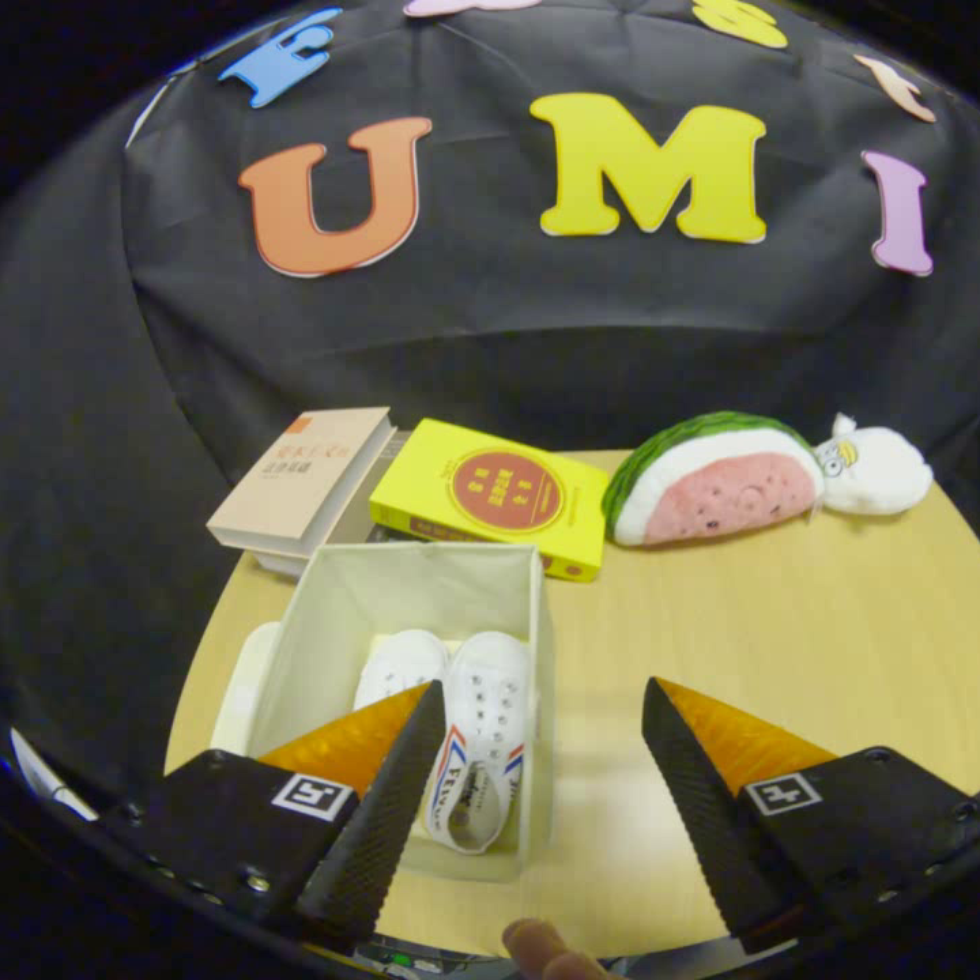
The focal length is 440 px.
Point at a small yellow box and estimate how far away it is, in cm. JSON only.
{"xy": [471, 487], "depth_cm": 50.1}
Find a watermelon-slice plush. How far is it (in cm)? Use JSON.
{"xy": [720, 478], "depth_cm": 47.3}
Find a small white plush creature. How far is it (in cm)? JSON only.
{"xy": [871, 460], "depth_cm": 48.6}
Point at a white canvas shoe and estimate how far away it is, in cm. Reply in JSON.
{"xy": [406, 662], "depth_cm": 35.6}
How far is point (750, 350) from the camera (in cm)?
62.3
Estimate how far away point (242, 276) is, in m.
0.469
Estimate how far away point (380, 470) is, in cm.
53.9
